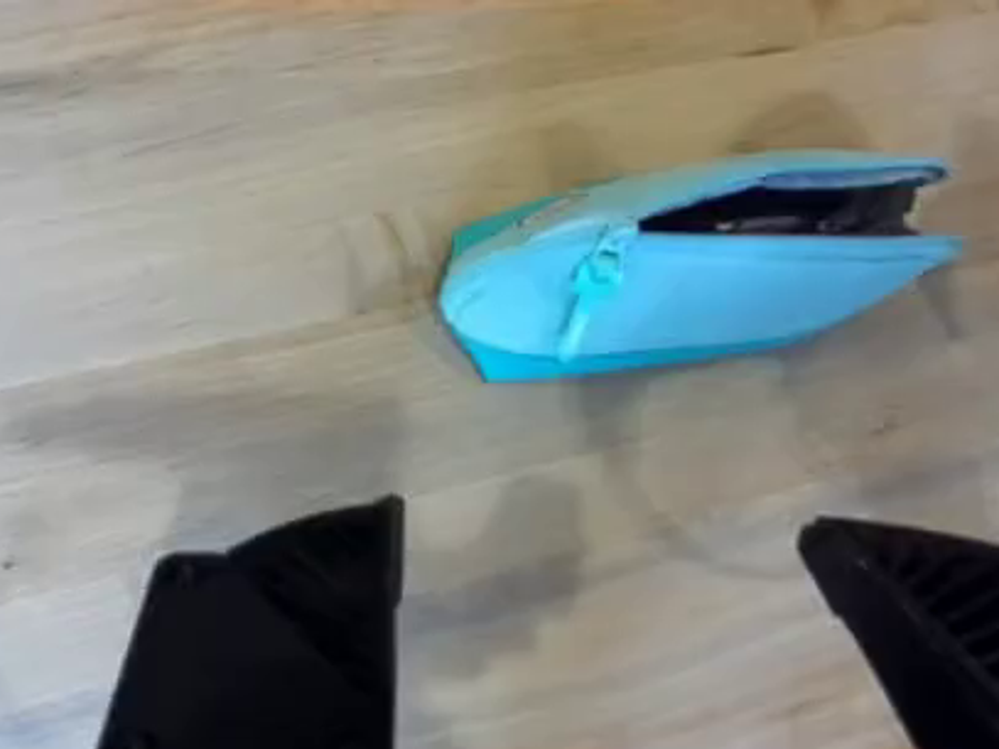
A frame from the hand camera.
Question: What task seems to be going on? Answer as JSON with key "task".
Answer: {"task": "reaching for a blue zippered pouch"}

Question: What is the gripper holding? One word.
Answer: Nothing

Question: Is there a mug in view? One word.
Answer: No

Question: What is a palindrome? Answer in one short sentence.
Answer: A palindrome is a word or phrase that reads the same forwards and backwards.

